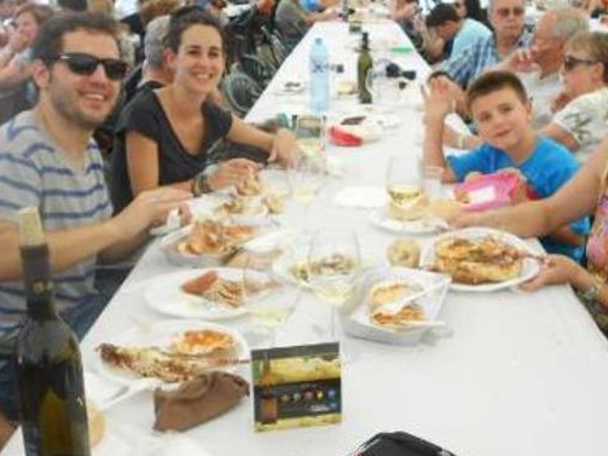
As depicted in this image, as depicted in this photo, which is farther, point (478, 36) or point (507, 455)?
point (478, 36)

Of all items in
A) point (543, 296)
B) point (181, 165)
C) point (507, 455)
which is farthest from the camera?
point (181, 165)

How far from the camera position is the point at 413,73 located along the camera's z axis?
531 cm

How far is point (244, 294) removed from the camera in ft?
5.26

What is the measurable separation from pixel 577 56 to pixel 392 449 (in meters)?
2.92

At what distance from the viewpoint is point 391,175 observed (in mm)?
2464

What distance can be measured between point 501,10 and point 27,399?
4943mm

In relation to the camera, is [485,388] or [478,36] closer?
[485,388]

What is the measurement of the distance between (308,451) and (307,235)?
2.90 ft

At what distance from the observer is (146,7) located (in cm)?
642

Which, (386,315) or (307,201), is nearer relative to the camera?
(386,315)

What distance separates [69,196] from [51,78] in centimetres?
32

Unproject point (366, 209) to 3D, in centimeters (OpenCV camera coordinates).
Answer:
(19, -6, 251)

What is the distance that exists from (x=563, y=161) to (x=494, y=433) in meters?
1.74

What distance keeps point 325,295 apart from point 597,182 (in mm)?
1187

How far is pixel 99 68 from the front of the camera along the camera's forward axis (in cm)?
225

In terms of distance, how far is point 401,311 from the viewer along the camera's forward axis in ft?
5.39

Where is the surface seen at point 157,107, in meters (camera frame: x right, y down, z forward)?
(-0.53, -0.44, 3.01)

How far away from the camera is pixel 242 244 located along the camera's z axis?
2.06 meters

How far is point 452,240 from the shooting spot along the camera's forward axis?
209 cm

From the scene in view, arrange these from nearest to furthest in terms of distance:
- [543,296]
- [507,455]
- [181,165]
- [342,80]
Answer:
[507,455] < [543,296] < [181,165] < [342,80]

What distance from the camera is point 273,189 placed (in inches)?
104

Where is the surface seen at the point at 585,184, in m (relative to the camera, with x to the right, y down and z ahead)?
(0.84, -0.13, 2.39)
